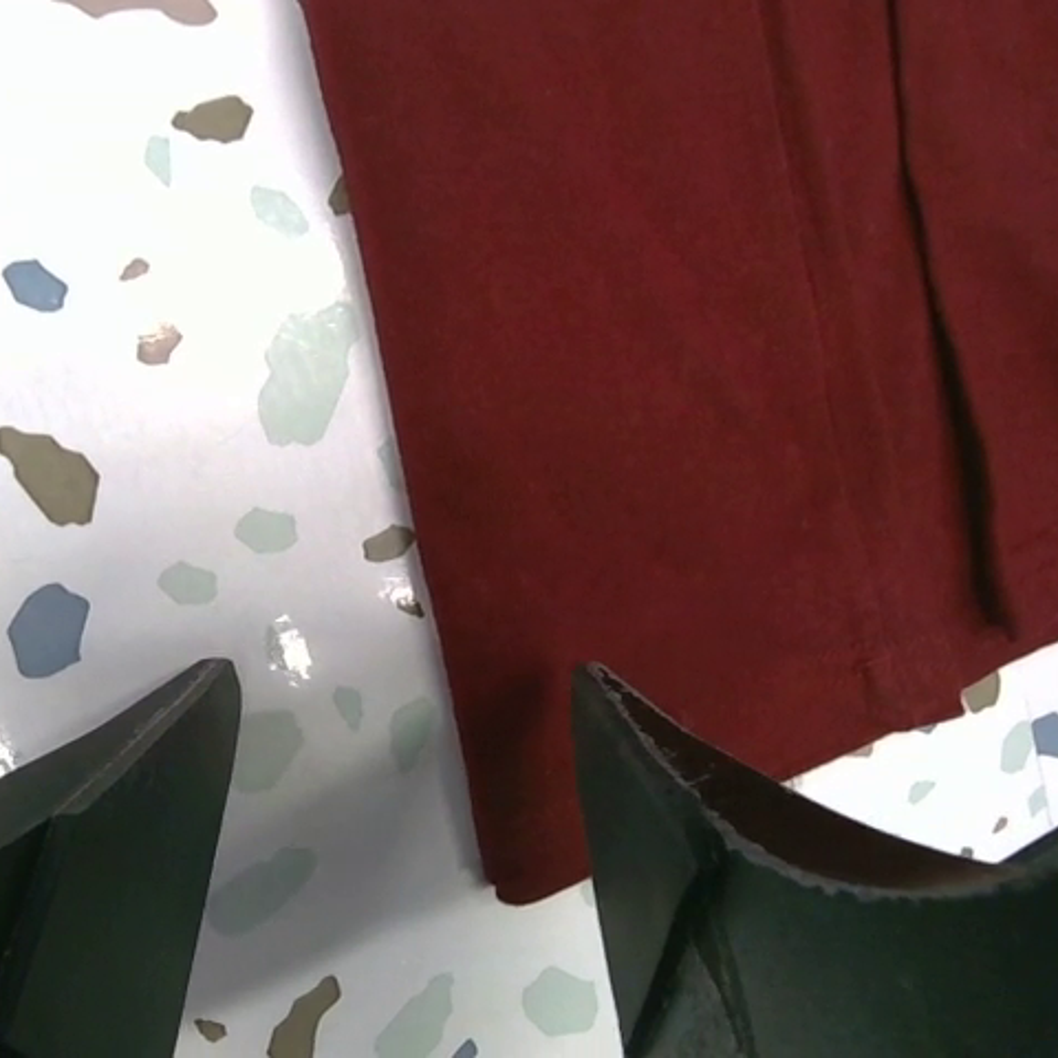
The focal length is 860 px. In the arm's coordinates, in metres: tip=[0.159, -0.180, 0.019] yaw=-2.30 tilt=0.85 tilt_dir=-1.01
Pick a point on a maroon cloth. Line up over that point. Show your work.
Maroon cloth: pixel (754, 287)
Going straight down, the gripper lands at: (382, 664)
Offset right in the image ≈ 0.079 m
Offset up in the image ≈ 0.075 m
Image right, in the arm's axes = (cos(yaw), sin(yaw)) = (cos(-2.30), sin(-2.30)) = (-0.666, -0.746)
Image up, in the arm's axes = (-sin(yaw), cos(yaw)) = (0.746, -0.666)
Move = offset right * image right + offset up * image up = 0.079 * (-0.666, -0.746) + 0.075 * (0.746, -0.666) = (0.003, -0.109) m
Goal = tip + move = (0.159, -0.180) + (0.003, -0.109) = (0.162, -0.289) m
Distance to move = sqrt(0.003^2 + (-0.109)^2) = 0.109 m
Already lined up (within 0.02 m)? 0.109 >= 0.02, so no
